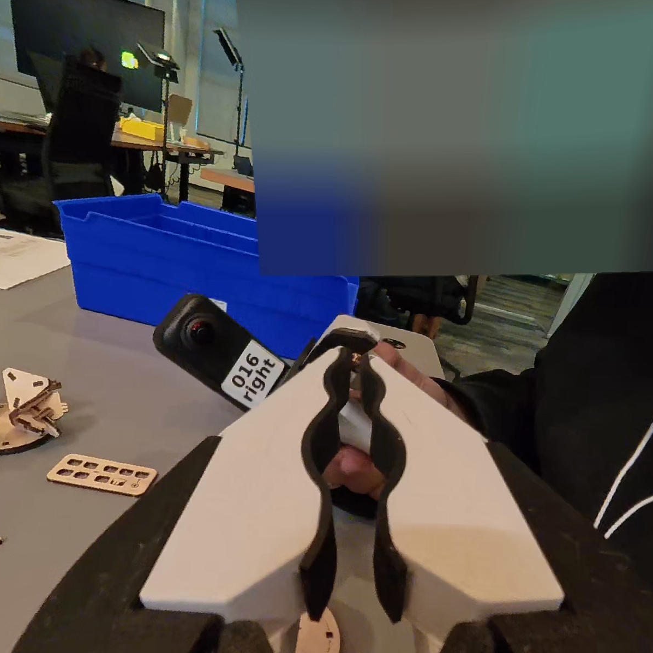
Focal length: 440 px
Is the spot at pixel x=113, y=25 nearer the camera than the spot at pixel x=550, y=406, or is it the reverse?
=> the spot at pixel x=550, y=406
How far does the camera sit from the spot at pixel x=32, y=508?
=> about 23.3cm
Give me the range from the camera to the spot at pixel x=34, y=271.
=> about 56.3cm
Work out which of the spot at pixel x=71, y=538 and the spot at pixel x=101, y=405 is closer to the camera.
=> the spot at pixel x=71, y=538
